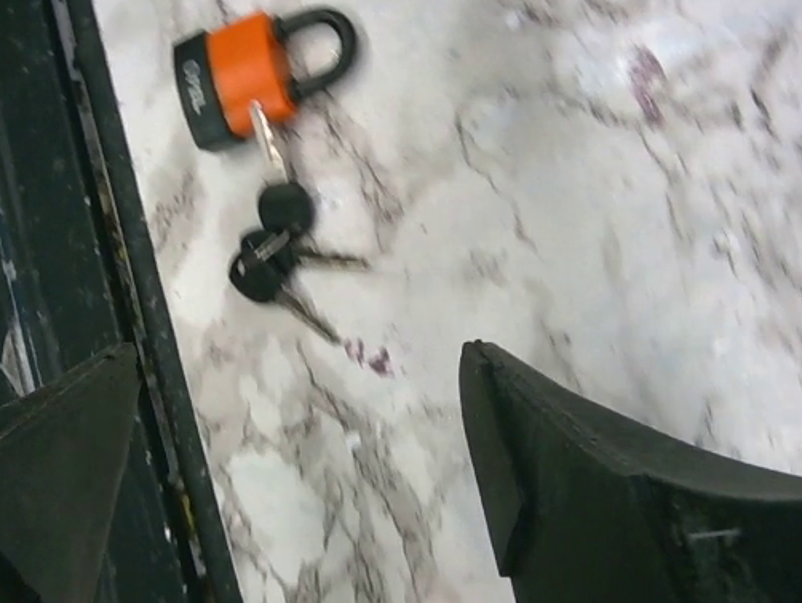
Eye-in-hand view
Between the orange padlock and the key at (254, 275), which lies closer to the gripper fingers?
A: the key
B: the orange padlock
A
